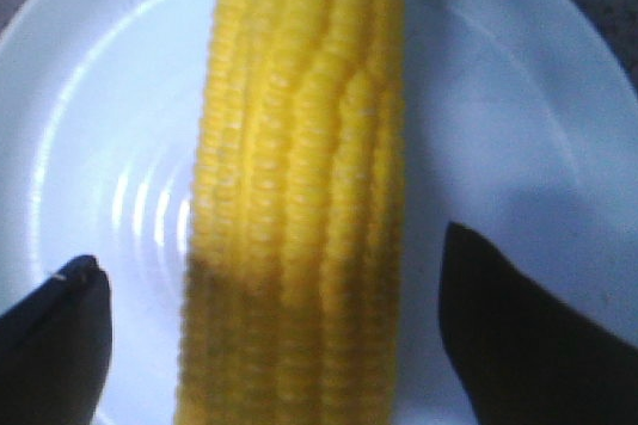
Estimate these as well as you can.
> Give the lateral move that would center the gripper on the plate at <529, 152>.
1: right 0.062 m
2: left 0.062 m
1: right 0.062 m
> Is it an upward or downward move in the gripper's image to point at the plate at <529, 152>?
1: down
2: up
2: up
> Where do I need to move, side to side and up and down, to be pointing at the corn at <290, 307>, in m?
right 0.002 m and down 0.002 m
> Would the hand remain short of the plate at <529, 152> following a 0.02 m forward move along its axis?
1: No
2: Yes
2: Yes
